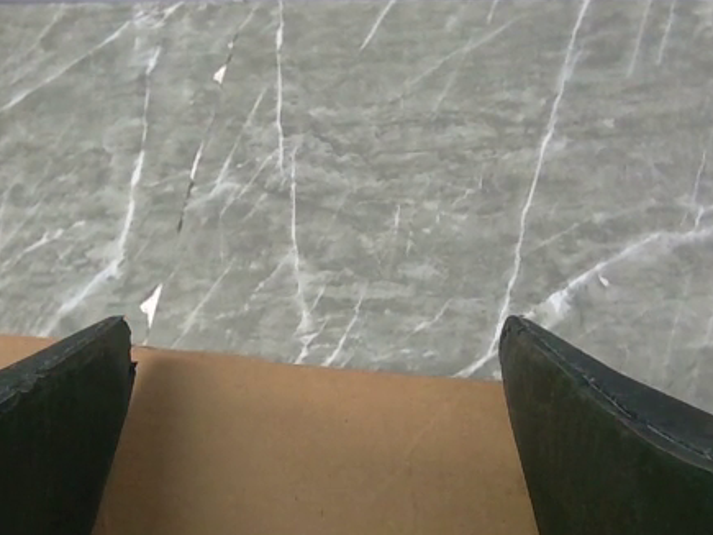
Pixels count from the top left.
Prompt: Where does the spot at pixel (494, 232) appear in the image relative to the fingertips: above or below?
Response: Above.

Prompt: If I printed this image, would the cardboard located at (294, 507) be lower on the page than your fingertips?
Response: Yes.

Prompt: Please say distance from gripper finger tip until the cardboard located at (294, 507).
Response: 3.8 cm.

